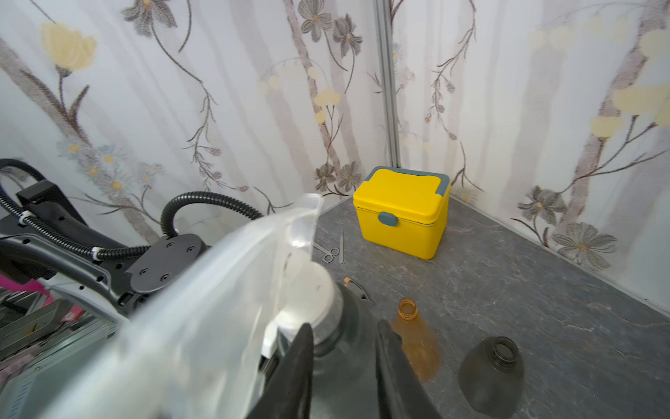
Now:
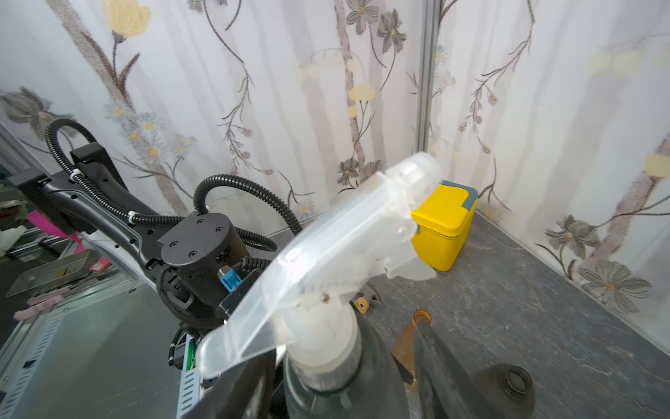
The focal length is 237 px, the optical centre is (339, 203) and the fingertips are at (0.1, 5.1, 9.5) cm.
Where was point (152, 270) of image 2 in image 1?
[125, 305]
